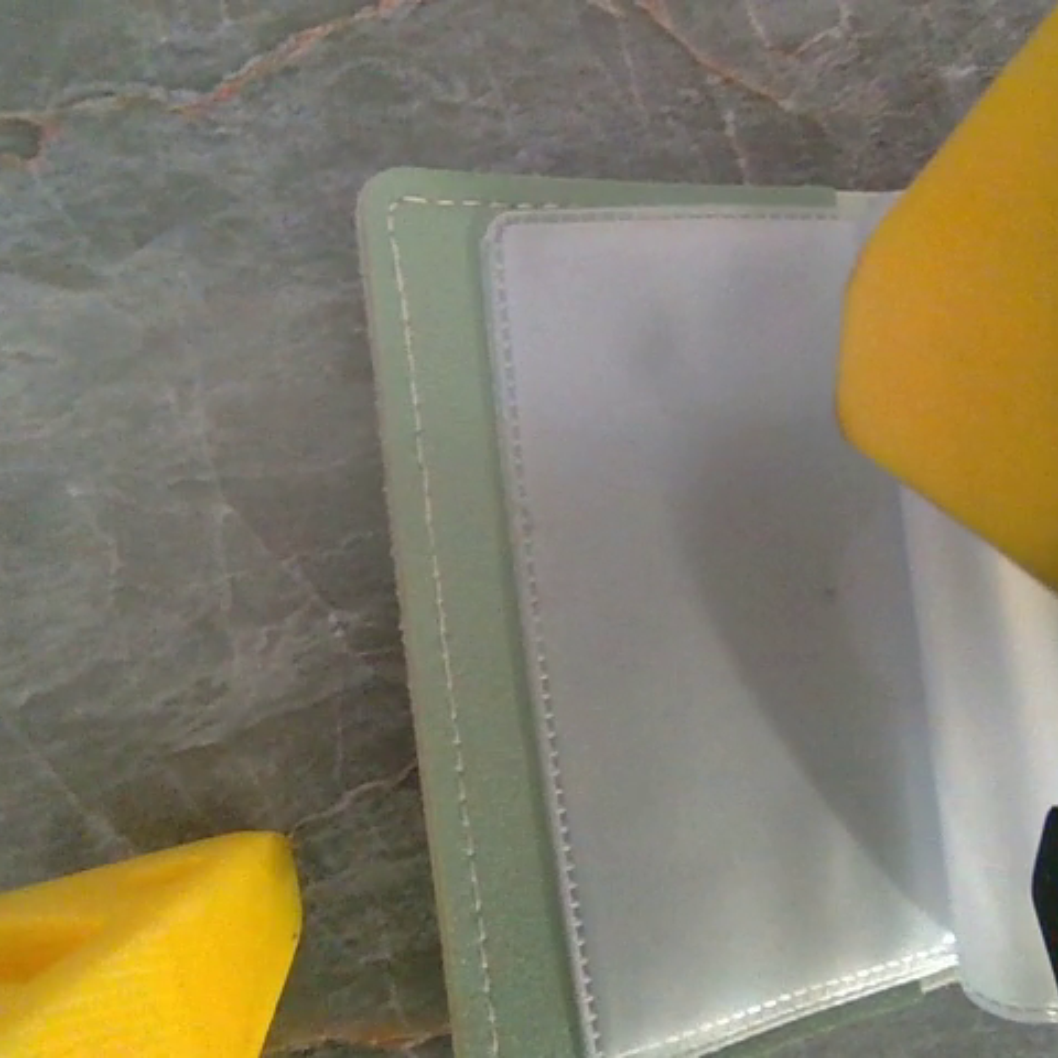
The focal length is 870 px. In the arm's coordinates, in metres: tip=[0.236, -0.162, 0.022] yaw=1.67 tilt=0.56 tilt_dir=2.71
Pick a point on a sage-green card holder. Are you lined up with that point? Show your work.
Sage-green card holder: at (754, 726)
Spot straight below the gripper: (650, 836)
Offset right in the picture: about 0.013 m
Offset up in the picture: about 0.012 m
Picture right, in the arm's axes = (cos(yaw), sin(yaw)) = (cos(1.67), sin(1.67)) = (-0.099, 0.995)
Picture up, in the arm's axes = (-sin(yaw), cos(yaw)) = (-0.995, -0.099)
Move = offset right * picture right + offset up * picture up = 0.013 * (-0.099, 0.995) + 0.012 * (-0.995, -0.099) = (-0.013, 0.012) m
Target = tip + move = (0.236, -0.162) + (-0.013, 0.012) = (0.223, -0.150) m
Distance to move = sqrt((-0.013)^2 + 0.012^2) = 0.018 m
Lined up (within 0.02 m)? 0.018 < 0.02, so yes
